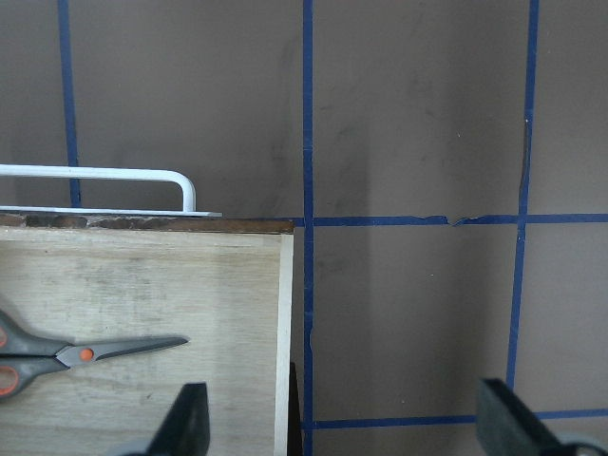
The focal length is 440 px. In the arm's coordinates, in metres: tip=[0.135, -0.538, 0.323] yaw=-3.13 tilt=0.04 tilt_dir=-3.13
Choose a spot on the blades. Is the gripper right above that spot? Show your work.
Blades: at (76, 353)
Spot straight below the gripper: (304, 253)
Gap right in the picture ≈ -0.190 m
Gap up in the picture ≈ -0.057 m
Picture right, in the arm's axes = (cos(yaw), sin(yaw)) = (cos(-3.13), sin(-3.13)) = (-1.000, -0.012)
Picture up, in the arm's axes = (-sin(yaw), cos(yaw)) = (0.012, -1.000)
Move = gap right × picture right + gap up × picture up = -0.190 × (-1.000, -0.012) + (-0.057) × (0.012, -1.000) = (0.189, 0.059) m
Target = tip + move = (0.135, -0.538) + (0.189, 0.059) = (0.324, -0.479) m
Length of the move = √(0.189² + 0.059²) = 0.198 m
Lined up (within 0.02 m)? 0.198 ≥ 0.02, so no
